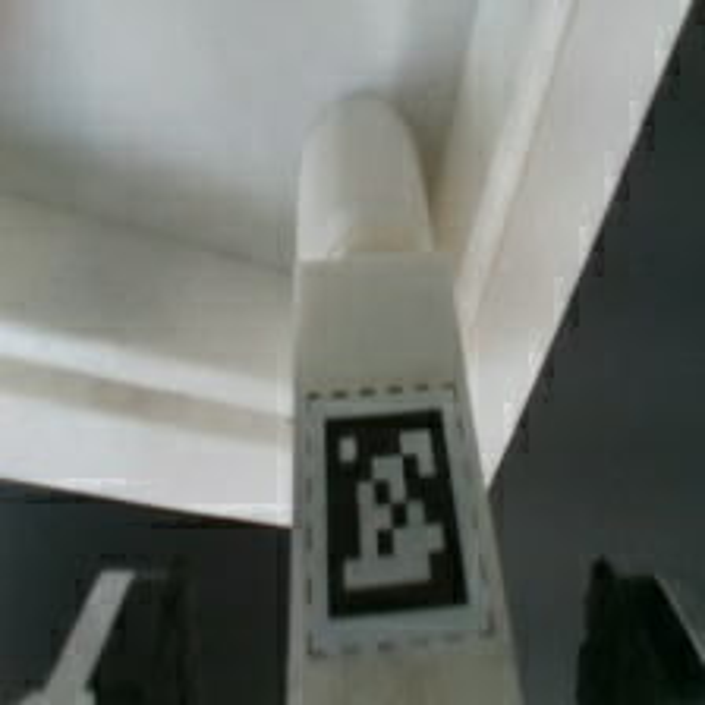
**Question:** Say which is nearer to the lens: the spot at (568, 448) or the spot at (637, 124).
**Answer:** spot at (637, 124)

**Question:** Are the camera and the spot at (360, 105) separated by more than 70 mm? Write 1 for yes and 0 for no.
**Answer:** 1

**Question:** What's the camera's distance to the spot at (325, 486)? Answer in mm. No need to be exact.
**Answer:** 79

